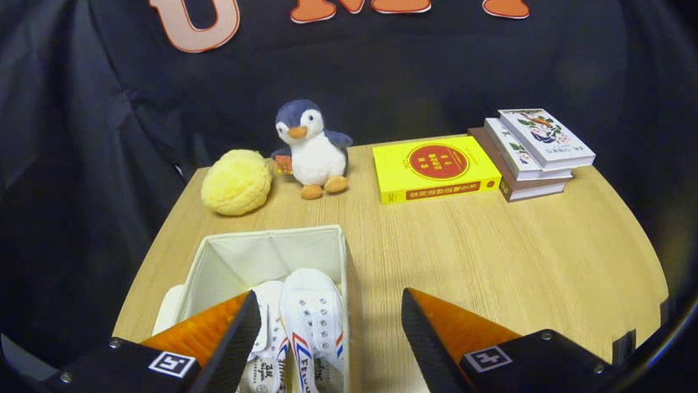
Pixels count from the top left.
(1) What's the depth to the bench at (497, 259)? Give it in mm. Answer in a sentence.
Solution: Measured from the camera, the bench at (497, 259) is 420 mm away.
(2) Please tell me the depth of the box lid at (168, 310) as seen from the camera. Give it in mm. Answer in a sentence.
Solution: The z-distance from the camera to the box lid at (168, 310) is 404 mm.
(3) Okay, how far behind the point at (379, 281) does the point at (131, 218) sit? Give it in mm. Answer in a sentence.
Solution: The distance from the camera to the point at (131, 218) minus the distance to the point at (379, 281) comes out to 407 mm.
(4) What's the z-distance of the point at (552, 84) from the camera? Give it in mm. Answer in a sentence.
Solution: The range from the camera to the point at (552, 84) is 655 mm.
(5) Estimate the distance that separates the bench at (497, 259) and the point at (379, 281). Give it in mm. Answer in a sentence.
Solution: The estimated distance from the point at (379, 281) to the bench at (497, 259) is 207 mm.
